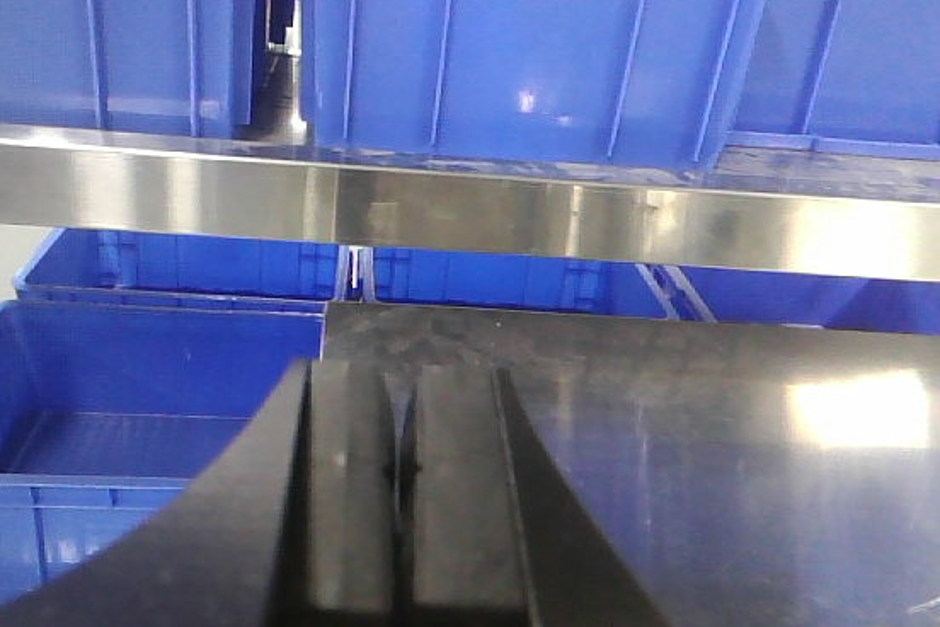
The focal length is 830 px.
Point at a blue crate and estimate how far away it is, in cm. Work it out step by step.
Location: (469, 34)
Endpoints: (304, 12), (748, 55)
Apparent size = sqrt((748 - 304)**2 + (55 - 12)**2) = 446 px
Actual size ~ 31.9 cm
Distance from the camera = focal length * actual size / apparent size = 830 * 31.9 / 446 = 59.4 cm
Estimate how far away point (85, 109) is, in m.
0.600
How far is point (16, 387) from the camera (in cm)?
106.5
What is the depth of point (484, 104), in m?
0.614
